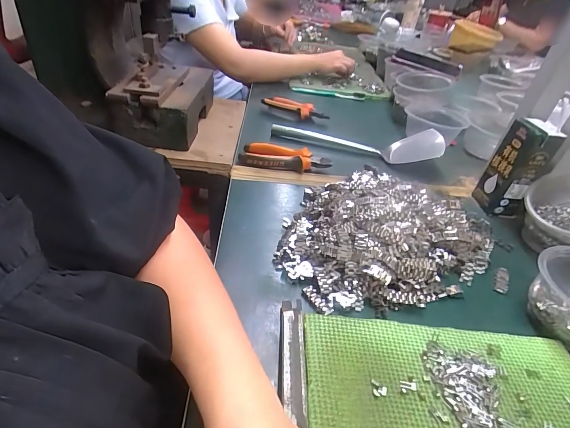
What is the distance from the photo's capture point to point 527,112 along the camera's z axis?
20.10 inches

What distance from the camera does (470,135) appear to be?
71.1 cm

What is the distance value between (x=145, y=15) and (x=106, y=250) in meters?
0.533

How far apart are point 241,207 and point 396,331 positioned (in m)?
0.263

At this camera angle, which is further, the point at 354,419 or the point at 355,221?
the point at 355,221

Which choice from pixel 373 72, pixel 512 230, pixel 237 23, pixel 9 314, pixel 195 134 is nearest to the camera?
pixel 9 314

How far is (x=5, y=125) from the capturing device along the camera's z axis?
16.6 centimetres

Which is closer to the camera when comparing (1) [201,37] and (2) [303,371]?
(2) [303,371]

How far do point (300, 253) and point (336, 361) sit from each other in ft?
0.427

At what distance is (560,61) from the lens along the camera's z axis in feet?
1.534

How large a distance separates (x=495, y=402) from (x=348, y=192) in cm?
29.1

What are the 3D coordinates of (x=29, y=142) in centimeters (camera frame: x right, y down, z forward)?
(-13.9, -3.9, 17.4)

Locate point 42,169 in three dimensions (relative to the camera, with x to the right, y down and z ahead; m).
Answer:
(-0.138, -0.025, 0.182)

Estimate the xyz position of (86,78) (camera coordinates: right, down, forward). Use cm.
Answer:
(-35.9, -24.3, 58.3)

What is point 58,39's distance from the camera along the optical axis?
0.543m

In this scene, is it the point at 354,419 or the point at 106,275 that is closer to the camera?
the point at 106,275

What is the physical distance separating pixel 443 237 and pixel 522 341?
0.134m

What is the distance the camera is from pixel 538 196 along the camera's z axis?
50.9 cm

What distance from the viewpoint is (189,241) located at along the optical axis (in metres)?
0.302

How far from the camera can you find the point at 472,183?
60.3cm

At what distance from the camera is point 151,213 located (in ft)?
0.893

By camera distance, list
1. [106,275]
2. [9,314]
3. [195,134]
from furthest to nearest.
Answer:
[195,134], [106,275], [9,314]

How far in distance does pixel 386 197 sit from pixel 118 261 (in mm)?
350
